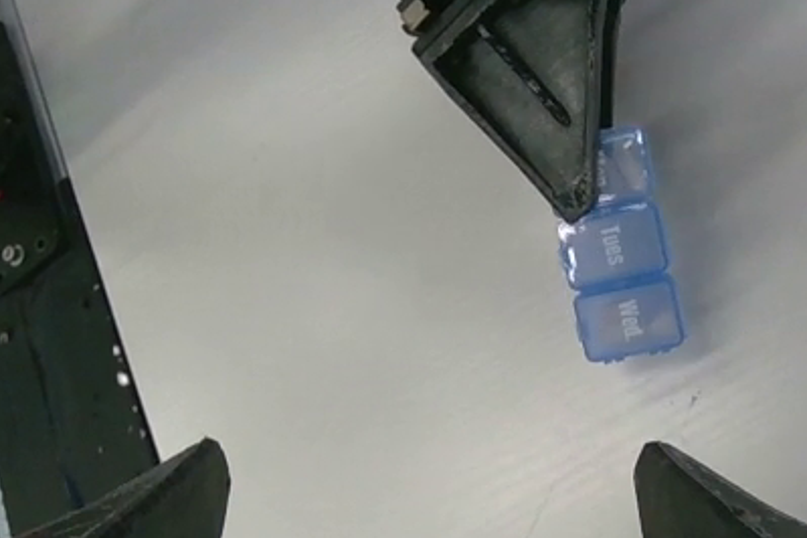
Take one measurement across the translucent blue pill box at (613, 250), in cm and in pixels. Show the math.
Physical size ≈ 7.2 cm
Endpoints: (598, 169), (634, 355)
Apparent size = √((634 − 598)² + (355 − 169)²) = 189 px
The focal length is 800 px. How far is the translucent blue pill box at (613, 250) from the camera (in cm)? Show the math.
Depth = focal length × physical size / apparent size = 800 × 7.2 / 189 = 30.5 cm
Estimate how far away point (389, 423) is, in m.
0.38
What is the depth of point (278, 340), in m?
0.42
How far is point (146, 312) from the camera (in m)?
0.46
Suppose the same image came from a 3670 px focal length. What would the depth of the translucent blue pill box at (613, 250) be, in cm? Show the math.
Depth = focal length × physical size / apparent size = 3670 × 7.2 / 189 = 139.8 cm
